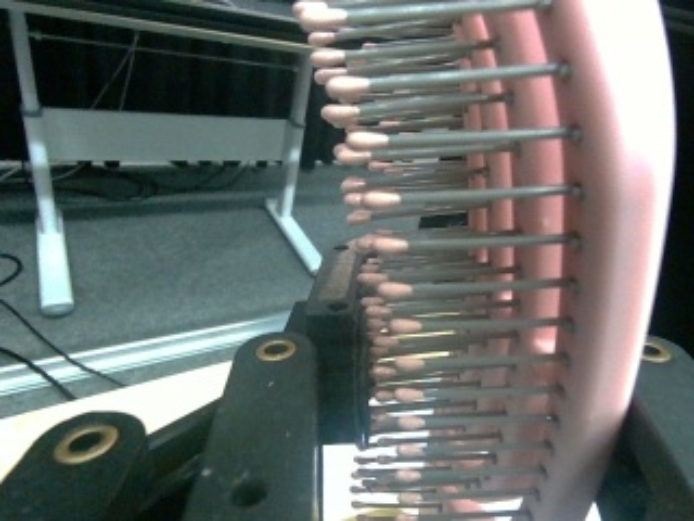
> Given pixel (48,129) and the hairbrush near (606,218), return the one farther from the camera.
Pixel (48,129) is further.
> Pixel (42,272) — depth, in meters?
Depth: 1.324 meters.
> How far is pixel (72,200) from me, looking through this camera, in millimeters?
I'd estimate 1688 millimeters.
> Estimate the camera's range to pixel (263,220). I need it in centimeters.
Roughly 182.0 centimeters from the viewpoint.
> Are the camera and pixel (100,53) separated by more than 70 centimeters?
Yes
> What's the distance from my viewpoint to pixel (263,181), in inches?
Approximately 82.2 inches.
